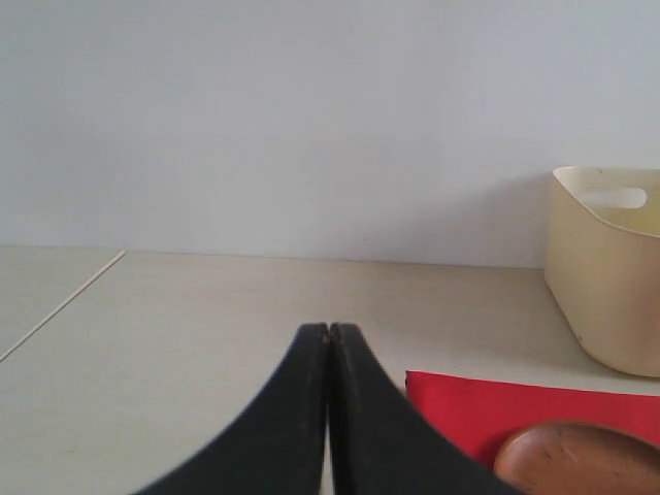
Now determine: the plate at (579, 459) or the spot at pixel (243, 155), which is farther from the camera?
the spot at pixel (243, 155)
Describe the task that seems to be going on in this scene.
The gripper is over a table with a few items on it, but no particular task is clear yet.
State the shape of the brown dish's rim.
The visible part of the brown dish's rim is rounded.
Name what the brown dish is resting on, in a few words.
On the red cloth or mat
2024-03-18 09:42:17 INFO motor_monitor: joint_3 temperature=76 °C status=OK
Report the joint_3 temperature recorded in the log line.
The joint_3 temperature recorded is 76 °C.
